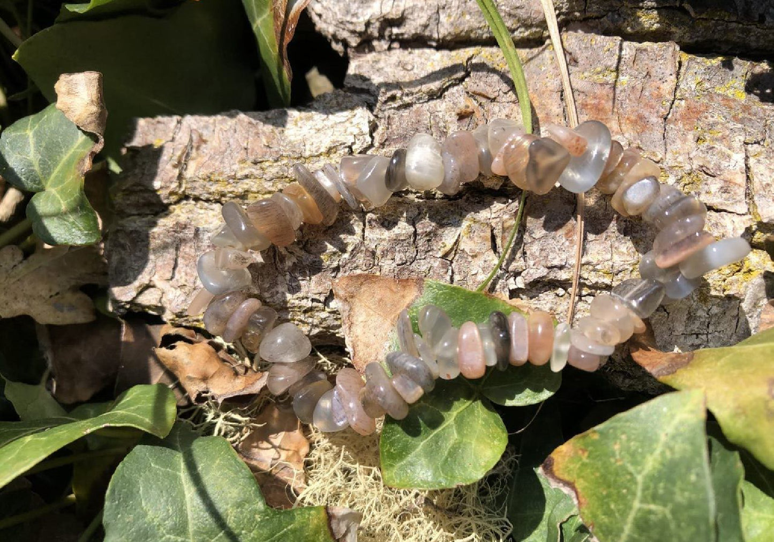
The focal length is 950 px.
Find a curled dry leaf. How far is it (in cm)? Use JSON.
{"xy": [206, 367], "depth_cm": 14.1}
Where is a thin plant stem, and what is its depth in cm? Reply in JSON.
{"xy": [507, 244], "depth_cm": 13.3}
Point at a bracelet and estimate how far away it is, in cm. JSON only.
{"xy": [436, 327], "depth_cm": 12.8}
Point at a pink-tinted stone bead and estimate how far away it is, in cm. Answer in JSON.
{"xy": [471, 351], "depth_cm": 12.5}
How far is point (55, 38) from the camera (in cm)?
13.9
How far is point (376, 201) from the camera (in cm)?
13.6
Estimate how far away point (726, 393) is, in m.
0.117
